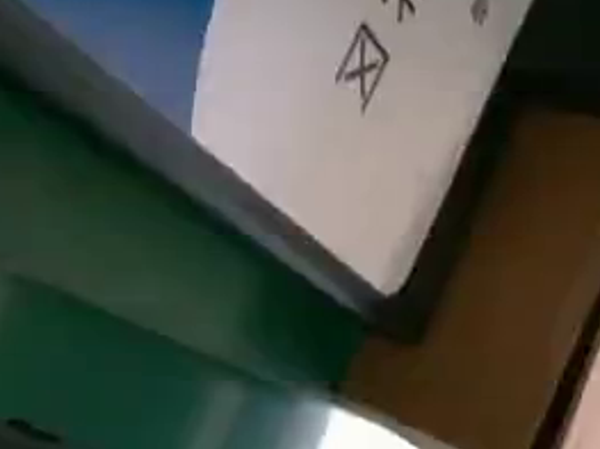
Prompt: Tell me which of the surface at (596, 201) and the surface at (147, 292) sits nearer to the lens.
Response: the surface at (147, 292)

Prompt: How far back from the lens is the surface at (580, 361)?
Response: ~48.1 cm

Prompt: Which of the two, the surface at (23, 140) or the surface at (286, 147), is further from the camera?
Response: the surface at (286, 147)

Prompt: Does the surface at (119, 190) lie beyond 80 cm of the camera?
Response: nope

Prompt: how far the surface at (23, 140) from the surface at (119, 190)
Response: ~4.6 cm

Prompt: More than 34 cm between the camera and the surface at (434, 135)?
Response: yep

